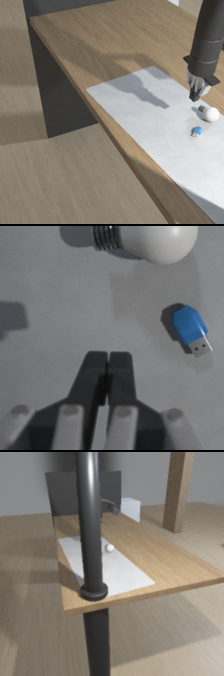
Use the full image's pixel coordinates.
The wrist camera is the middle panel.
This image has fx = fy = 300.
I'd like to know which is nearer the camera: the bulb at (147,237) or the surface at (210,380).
The bulb at (147,237)
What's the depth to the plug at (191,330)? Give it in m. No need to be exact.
0.18 m
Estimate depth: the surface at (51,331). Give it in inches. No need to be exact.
9 in
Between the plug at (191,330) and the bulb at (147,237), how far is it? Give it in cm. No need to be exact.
7 cm
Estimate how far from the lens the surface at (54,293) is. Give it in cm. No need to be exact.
21 cm
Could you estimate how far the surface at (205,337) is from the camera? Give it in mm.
187 mm
